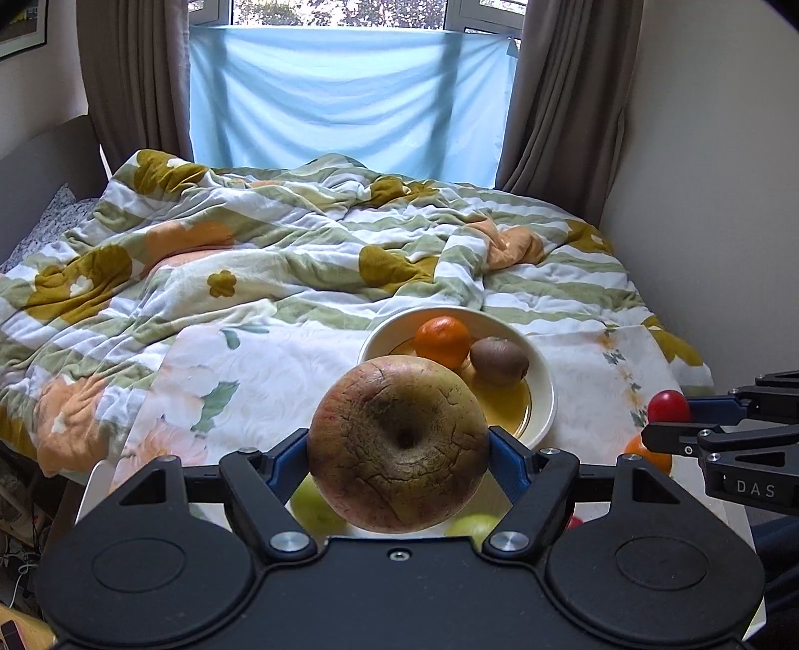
If the kiwi is the reference, is the large cracked apple closer to the camera or farther away?
closer
In the robot's view, is the large cracked apple narrower than 9 centimeters? Yes or no?
yes
is the kiwi narrow enough for a gripper opening of 10 centimeters? Yes or no?
yes
Measured from the camera's view, what's the offset of the orange located at column 442, row 339 from the large cracked apple located at column 398, row 436 in left/right, up/down and forward/back?
4.2 centimeters right, 3.7 centimeters up, 23.7 centimeters forward
